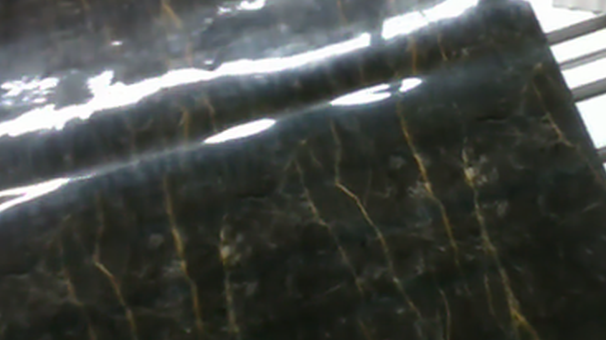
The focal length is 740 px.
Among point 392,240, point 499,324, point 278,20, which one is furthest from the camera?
point 278,20

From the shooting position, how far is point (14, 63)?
20.33 inches

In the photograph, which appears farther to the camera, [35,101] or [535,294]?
[35,101]

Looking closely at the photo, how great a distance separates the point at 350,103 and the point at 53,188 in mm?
187

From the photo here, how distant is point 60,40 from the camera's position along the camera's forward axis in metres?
0.515

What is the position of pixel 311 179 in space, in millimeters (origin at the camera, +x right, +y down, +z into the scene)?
(5, 5, 435)

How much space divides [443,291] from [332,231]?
7.1 cm

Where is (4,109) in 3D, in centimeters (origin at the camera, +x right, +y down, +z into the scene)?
(-18.9, -3.8, 50.4)

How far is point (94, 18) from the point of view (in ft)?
1.688

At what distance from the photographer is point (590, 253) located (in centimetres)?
38.0

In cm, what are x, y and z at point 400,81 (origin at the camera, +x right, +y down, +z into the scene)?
(5.8, -5.3, 44.4)

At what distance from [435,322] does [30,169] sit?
266mm

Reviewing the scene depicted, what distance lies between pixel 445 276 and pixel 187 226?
152 millimetres

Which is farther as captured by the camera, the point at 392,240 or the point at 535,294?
the point at 392,240

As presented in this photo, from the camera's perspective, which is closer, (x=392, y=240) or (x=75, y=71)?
(x=392, y=240)

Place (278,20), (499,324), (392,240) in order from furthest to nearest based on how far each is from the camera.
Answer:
1. (278,20)
2. (392,240)
3. (499,324)

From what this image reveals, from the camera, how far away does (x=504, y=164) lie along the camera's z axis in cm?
40.9

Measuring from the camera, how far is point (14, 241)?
18.37 inches

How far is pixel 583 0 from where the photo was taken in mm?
434

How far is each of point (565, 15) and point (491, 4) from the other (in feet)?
0.148

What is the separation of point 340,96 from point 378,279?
11.6 cm

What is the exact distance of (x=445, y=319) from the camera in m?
0.386

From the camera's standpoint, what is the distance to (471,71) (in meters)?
0.435
